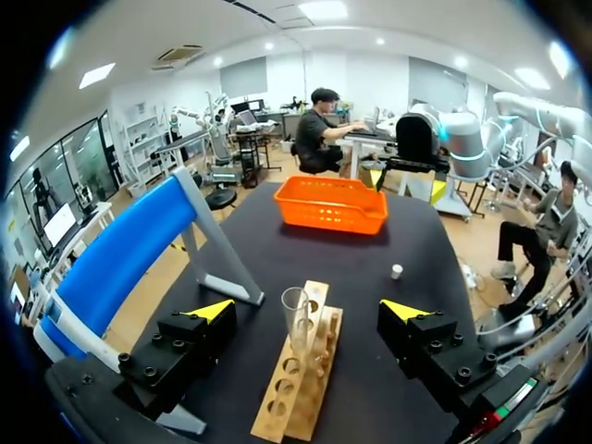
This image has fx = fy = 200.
1. From where the camera is, is pixel [430, 153] the more distant one compared to pixel [390, 378]? Answer yes or no.
yes
2. Depth-wise, pixel [147, 174] or pixel [210, 197]: which comes first?
pixel [210, 197]
3. depth from camera for pixel [337, 155]
Measure in millimeters.
1806 mm
4. Can you tell me whether pixel [235, 345] or pixel [168, 222] is closer to the camera?
pixel [168, 222]
5. dist pixel [235, 345] to pixel [147, 174]? Measure in millimeters.
4513 mm
6. Distance, pixel [168, 222] to pixel [390, 378]? Measure in millimeters.
395 mm
7. Please compute the straight-line distance between pixel [210, 197] and pixel [337, 155]. Measure in millimeters.
1252 mm
